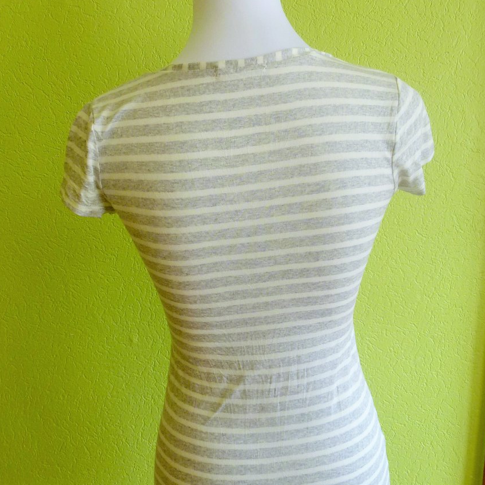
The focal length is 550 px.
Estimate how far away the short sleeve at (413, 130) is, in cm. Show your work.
Edge pixels: (415, 91), (410, 194)
Real span ≈ 13.1 cm
Span in pixels = √((415 - 410)² + (194 - 91)²) = 103 px
Depth = focal length × real span / span in pixels = 550 × 13.1 / 103 = 70.0 cm
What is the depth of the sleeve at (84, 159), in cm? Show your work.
Edge pixels: (79, 111), (99, 217)
Real span ≈ 13.7 cm
Span in pixels = √((99 - 79)² + (217 - 111)²) = 108 px
Depth = focal length × real span / span in pixels = 550 × 13.7 / 108 = 69.8 cm
